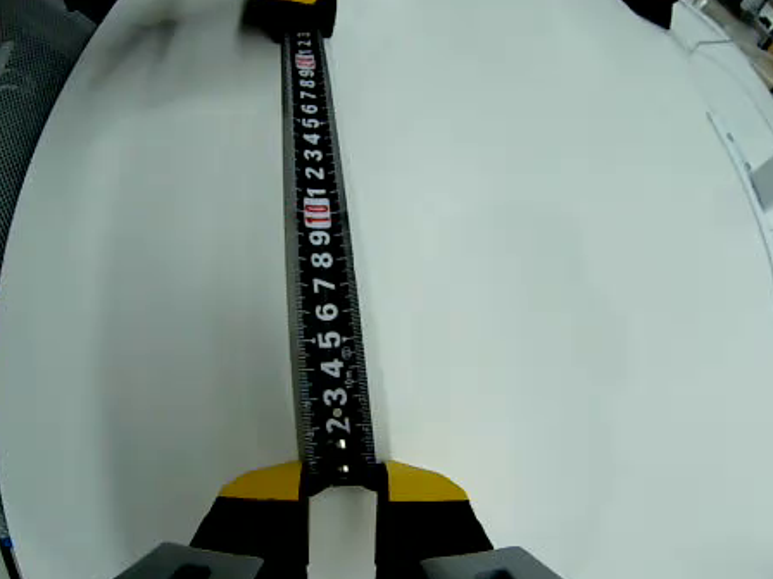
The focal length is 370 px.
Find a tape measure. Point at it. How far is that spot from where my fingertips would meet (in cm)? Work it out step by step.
Where the fingertips would meet: at (354, 449), depth ≈ 12.5 cm
Tape measure: at (326, 333), depth ≈ 11.9 cm
Ahead = object depth − fingertip depth = 11.9 − 12.5 = -0.6 cm
Right of the fingertips ≈ -0.9 cm
Down from the fingertips ≈ -4.5 cm
Distance = √(ahead² + right² + down²) = √((-0.6)² + (-0.9)² + (-4.5)²) = 4.6 cm
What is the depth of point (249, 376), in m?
0.134
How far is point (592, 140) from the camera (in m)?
0.162
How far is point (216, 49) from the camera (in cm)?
18.8
